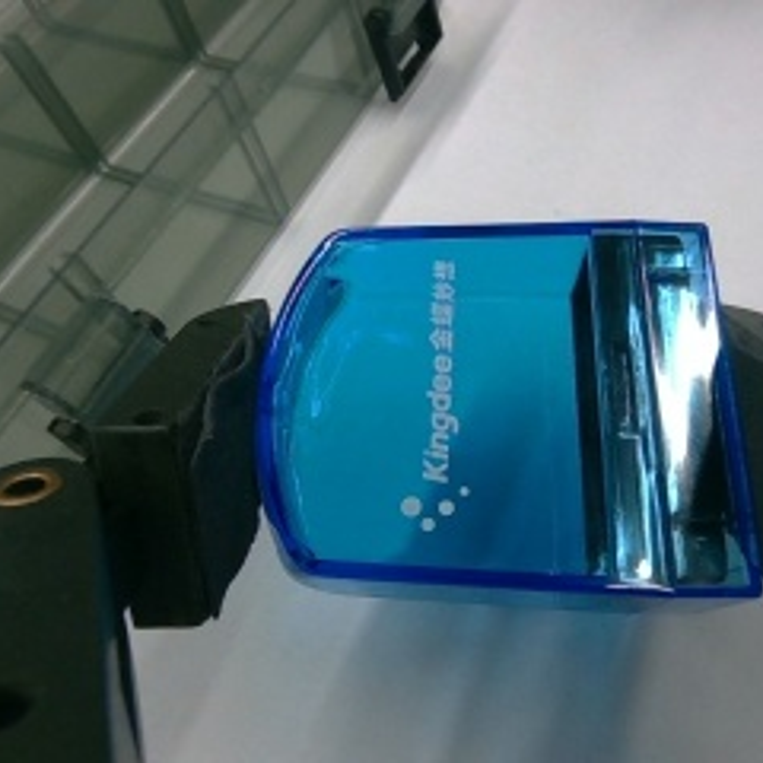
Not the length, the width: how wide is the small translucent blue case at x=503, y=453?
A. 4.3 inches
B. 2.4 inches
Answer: B
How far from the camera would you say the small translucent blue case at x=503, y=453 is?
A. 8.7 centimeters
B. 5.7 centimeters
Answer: A
